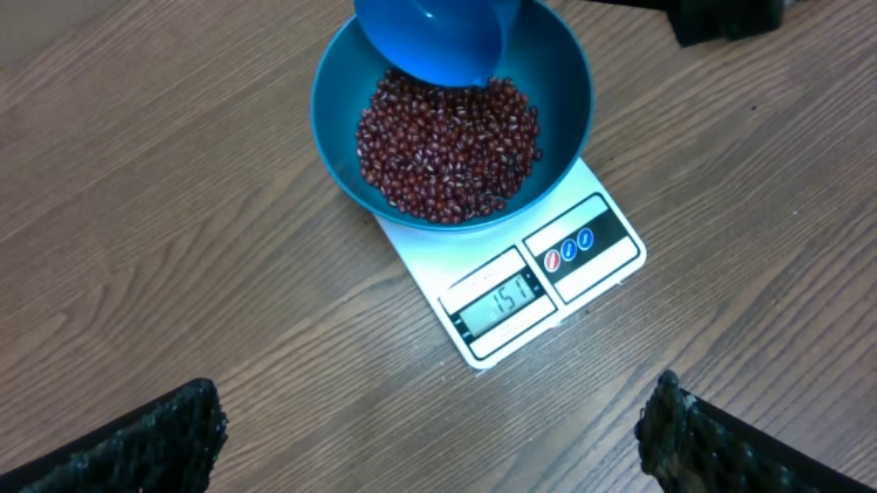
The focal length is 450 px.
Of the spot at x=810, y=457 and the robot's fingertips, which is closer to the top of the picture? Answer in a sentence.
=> The robot's fingertips are nearer the top of the picture than the spot at x=810, y=457.
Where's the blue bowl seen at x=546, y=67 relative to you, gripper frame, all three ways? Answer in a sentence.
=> The hand-frame displacement from the fingertips to the blue bowl seen at x=546, y=67 is 7.1cm right, 5.0cm up and 25.2cm forward.
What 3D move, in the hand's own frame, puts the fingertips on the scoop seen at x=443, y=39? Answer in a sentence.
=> In the end effector's own frame, reaching the scoop seen at x=443, y=39 takes a move of 0.2cm right, 6.7cm up and 24.9cm forward.
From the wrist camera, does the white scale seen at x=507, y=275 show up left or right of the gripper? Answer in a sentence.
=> To line up with the white scale seen at x=507, y=275, the gripper must shift right.
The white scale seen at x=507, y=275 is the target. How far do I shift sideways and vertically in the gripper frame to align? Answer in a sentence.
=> To center the white scale seen at x=507, y=275 on the tool axis, the gripper moves 4.8cm right and 8.6cm down.
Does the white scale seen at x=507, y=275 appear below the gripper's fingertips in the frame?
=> No.
